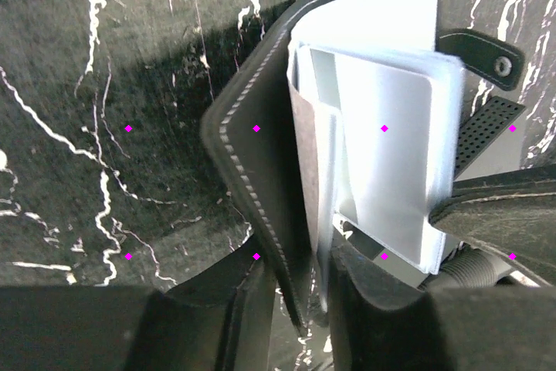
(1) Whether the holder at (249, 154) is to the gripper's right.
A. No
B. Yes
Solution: A
